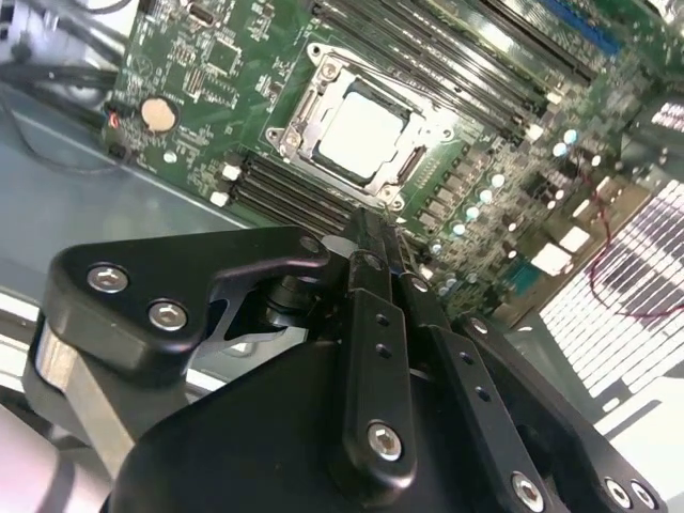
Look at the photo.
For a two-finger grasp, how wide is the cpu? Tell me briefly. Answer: Around 1.7 inches, I'd say.
